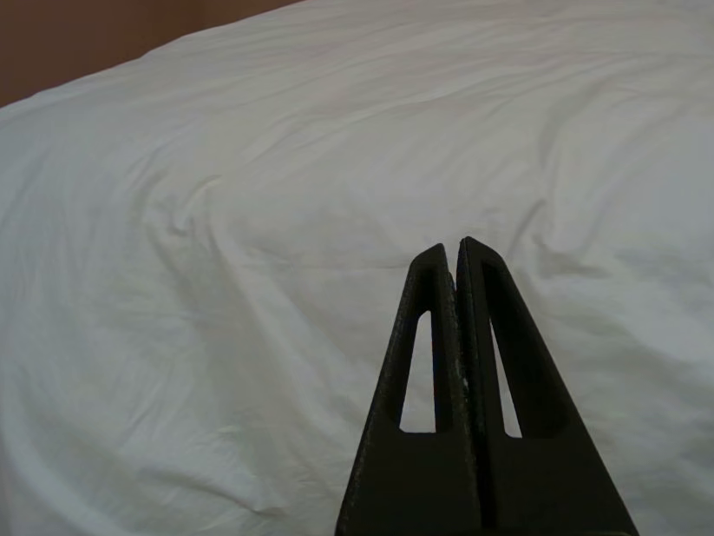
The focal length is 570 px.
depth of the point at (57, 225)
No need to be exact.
About 529 millimetres

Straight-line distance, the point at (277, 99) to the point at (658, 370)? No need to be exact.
About 491 millimetres

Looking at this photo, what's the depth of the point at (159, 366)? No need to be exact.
About 502 millimetres

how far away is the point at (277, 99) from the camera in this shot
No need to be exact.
About 664 millimetres

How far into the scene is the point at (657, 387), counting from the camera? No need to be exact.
About 407 millimetres

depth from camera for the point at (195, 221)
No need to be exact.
About 506 millimetres

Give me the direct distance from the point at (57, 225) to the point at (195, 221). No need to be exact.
About 130 millimetres

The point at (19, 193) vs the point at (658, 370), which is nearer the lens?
The point at (658, 370)

